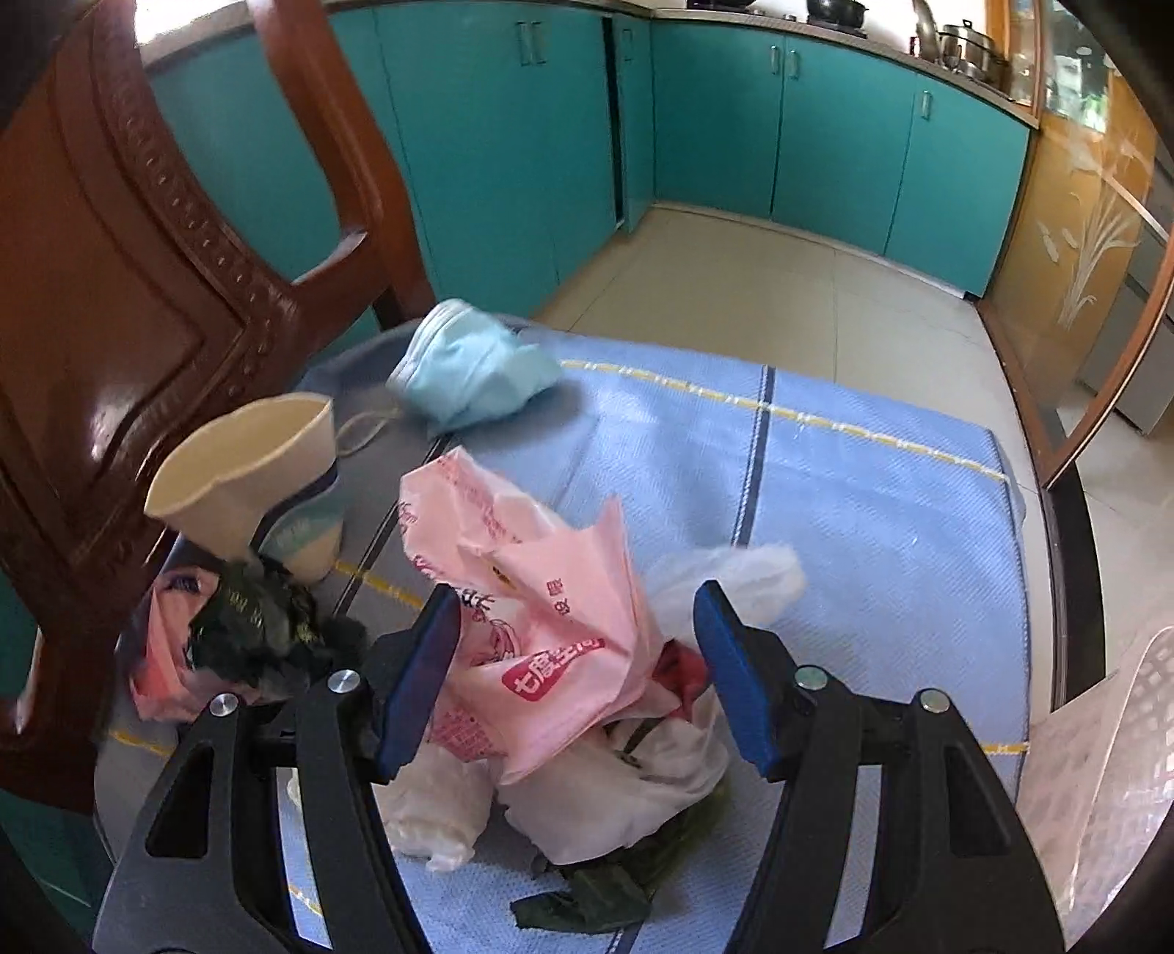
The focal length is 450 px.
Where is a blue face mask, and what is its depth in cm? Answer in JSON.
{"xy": [468, 366], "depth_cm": 21.1}
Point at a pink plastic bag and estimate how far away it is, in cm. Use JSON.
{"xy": [544, 603], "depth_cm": 10.5}
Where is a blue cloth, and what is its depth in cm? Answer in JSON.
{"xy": [866, 500], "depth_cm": 18.8}
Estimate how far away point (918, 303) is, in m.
1.05
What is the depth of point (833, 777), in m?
0.05
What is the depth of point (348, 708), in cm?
6.5
